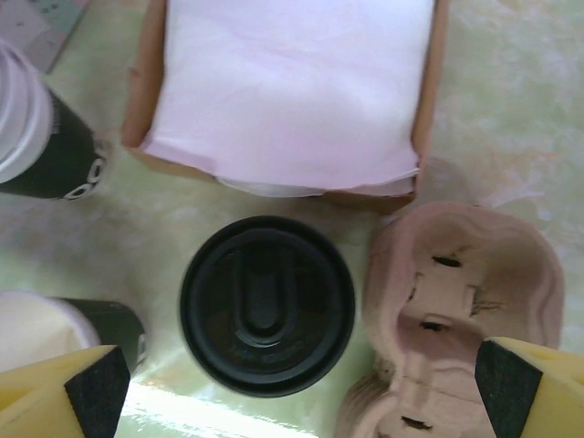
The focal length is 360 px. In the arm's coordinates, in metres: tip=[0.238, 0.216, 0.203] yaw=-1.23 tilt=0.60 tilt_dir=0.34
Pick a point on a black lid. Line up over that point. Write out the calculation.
Black lid: pixel (268, 297)
Going straight down, the gripper lands at: (301, 324)
Gap right in the picture: about -0.015 m
Gap up in the picture: about 0.013 m
Picture right, in the arm's axes = (cos(yaw), sin(yaw)) = (cos(-1.23), sin(-1.23)) = (0.334, -0.942)
Picture up, in the arm's axes = (-sin(yaw), cos(yaw)) = (0.942, 0.334)
Move = gap right * picture right + gap up * picture up = -0.015 * (0.334, -0.942) + 0.013 * (0.942, 0.334) = (0.007, 0.018) m
Target = tip + move = (0.238, 0.216) + (0.007, 0.018) = (0.245, 0.234) m
Distance to move = sqrt(0.007^2 + 0.018^2) = 0.019 m
Lined up before moving (within 0.02 m)? 0.019 < 0.02, so yes
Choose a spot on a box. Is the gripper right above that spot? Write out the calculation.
Box: pixel (147, 73)
Going straight down, the gripper lands at: (301, 324)
Gap right in the picture: about -0.109 m
Gap up in the picture: about 0.172 m
Picture right, in the arm's axes = (cos(yaw), sin(yaw)) = (cos(-1.23), sin(-1.23)) = (0.334, -0.942)
Picture up, in the arm's axes = (-sin(yaw), cos(yaw)) = (0.942, 0.334)
Move = gap right * picture right + gap up * picture up = -0.109 * (0.334, -0.942) + 0.172 * (0.942, 0.334) = (0.126, 0.160) m
Target = tip + move = (0.238, 0.216) + (0.126, 0.160) = (0.364, 0.376) m
Distance to move = sqrt(0.126^2 + 0.160^2) = 0.204 m
Lined up (within 0.02 m)? 0.204 >= 0.02, so no
